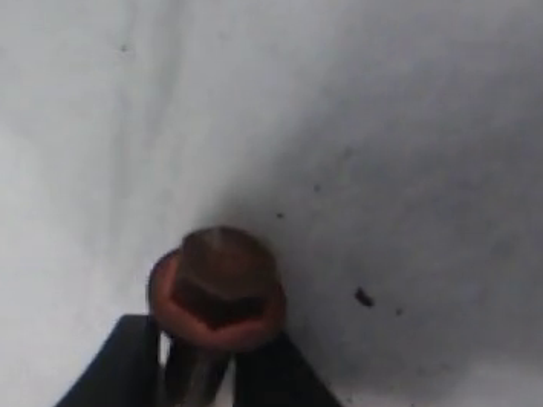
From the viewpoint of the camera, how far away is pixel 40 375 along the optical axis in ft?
0.48

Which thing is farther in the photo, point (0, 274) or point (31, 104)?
point (0, 274)

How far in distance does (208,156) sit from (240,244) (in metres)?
0.01

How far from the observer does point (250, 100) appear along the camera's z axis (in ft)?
0.34

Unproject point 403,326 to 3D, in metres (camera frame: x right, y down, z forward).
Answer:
(0.019, 0.017, 0.110)

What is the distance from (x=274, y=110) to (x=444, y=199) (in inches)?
0.98

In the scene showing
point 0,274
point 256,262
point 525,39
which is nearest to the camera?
point 525,39

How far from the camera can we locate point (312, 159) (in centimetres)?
10.3

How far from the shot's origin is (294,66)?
0.320 ft

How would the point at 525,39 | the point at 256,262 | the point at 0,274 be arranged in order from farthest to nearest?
the point at 0,274
the point at 256,262
the point at 525,39

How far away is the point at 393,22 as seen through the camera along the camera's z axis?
0.09m

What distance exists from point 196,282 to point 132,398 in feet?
0.06

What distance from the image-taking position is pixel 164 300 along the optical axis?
4.00 inches

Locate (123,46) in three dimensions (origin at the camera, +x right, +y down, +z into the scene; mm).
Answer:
(-21, -23, 106)

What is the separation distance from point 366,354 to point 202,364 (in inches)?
0.98

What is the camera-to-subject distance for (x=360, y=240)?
10.6 cm

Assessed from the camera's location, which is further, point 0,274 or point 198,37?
point 0,274

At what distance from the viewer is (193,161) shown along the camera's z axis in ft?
0.36

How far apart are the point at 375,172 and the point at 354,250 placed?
13 millimetres

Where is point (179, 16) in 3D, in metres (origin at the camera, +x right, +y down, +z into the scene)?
(-0.012, -0.025, 0.100)

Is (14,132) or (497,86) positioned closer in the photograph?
(497,86)

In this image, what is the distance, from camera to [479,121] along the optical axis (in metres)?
0.09
